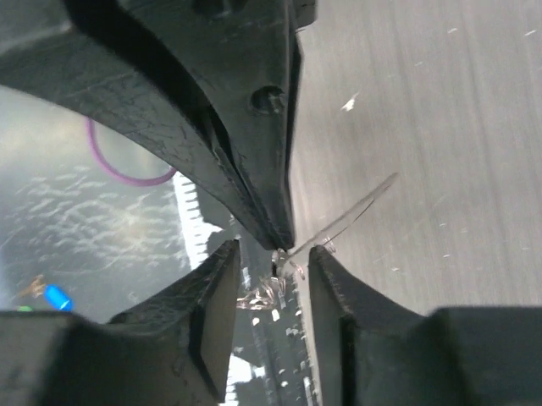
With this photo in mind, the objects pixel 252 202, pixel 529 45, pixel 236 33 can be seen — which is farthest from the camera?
pixel 529 45

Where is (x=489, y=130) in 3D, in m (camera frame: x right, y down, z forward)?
(0.227, -0.075, 0.372)

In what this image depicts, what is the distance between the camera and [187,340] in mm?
71

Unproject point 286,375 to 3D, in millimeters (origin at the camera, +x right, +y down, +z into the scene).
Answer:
(20, 215, 450)

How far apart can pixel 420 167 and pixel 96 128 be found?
1.331 feet

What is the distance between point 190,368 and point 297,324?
0.39 m

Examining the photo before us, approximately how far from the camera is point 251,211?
126mm

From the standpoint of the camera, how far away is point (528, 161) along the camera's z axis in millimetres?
366

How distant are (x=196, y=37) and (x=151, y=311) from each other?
56 millimetres

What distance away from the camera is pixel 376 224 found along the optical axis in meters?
0.41

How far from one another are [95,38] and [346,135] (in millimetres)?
373

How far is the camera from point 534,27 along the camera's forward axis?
0.35m

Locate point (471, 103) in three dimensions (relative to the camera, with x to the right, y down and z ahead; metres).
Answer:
(0.208, -0.103, 0.375)

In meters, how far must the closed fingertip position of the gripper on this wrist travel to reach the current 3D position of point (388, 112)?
0.30

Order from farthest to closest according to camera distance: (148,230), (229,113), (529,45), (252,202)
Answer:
(148,230) > (529,45) > (252,202) > (229,113)

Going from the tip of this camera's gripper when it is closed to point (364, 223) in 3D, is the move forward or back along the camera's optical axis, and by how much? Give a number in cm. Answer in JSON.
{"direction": "forward", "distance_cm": 26.3}

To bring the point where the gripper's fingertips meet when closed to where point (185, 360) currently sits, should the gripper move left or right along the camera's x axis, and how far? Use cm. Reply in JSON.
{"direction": "left", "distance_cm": 1.7}

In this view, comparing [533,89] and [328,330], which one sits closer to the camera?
[328,330]

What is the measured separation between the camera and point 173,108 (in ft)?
0.27

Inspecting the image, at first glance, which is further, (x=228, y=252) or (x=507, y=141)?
(x=507, y=141)

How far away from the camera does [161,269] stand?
1.568 feet

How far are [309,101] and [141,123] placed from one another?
1.158ft

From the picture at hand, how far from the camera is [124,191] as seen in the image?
0.48m

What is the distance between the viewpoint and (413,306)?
15.96 inches

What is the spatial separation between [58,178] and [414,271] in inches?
18.72

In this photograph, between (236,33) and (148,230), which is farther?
(148,230)

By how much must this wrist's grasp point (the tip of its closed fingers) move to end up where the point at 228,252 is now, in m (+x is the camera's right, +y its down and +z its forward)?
(-0.016, -0.002, -0.015)
